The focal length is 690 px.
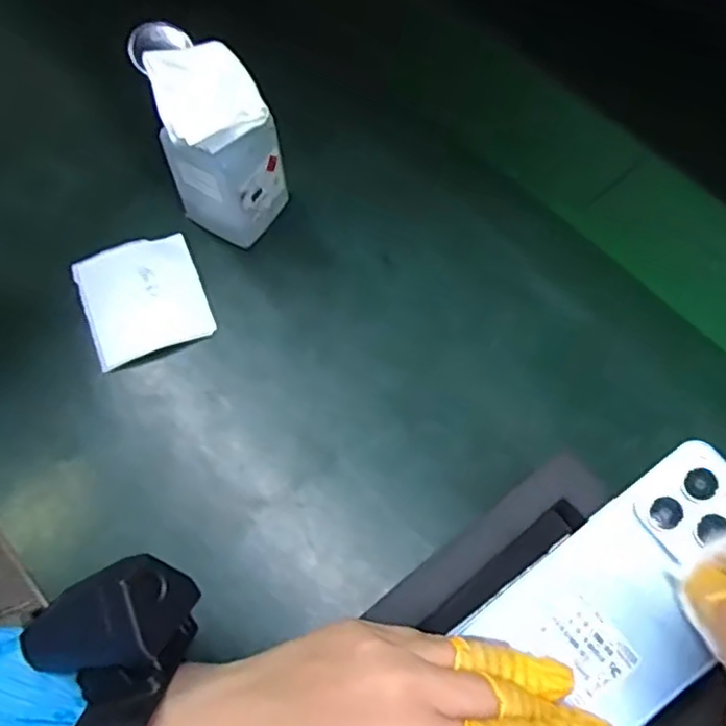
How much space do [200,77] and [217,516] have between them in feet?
0.768

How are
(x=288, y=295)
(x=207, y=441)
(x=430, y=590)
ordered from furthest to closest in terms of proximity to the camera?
(x=288, y=295)
(x=207, y=441)
(x=430, y=590)

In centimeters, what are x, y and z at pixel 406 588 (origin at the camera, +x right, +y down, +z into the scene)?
(2.0, 10.2, 30.7)

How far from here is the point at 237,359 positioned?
0.427m

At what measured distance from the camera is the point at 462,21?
0.618 metres

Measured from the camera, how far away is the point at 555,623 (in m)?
0.300

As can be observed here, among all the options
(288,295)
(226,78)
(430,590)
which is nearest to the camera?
(430,590)

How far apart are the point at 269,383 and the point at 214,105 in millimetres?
158

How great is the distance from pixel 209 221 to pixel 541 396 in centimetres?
24.2

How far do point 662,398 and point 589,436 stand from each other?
0.170 feet

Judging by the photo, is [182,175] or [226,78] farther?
[182,175]

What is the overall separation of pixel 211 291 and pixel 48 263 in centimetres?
15.3

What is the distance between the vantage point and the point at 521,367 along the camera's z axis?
0.430 metres

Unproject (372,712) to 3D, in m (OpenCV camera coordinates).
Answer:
(0.004, 0.125, 0.243)

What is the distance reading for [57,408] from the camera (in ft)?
1.367

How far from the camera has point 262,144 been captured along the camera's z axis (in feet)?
1.331

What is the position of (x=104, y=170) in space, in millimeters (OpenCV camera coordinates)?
(-197, -147, 538)

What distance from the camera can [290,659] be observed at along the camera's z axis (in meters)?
0.262

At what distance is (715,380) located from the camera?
16.25 inches

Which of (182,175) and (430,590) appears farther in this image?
(182,175)

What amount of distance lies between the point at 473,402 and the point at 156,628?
232 mm

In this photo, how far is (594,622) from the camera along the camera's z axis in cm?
29.7
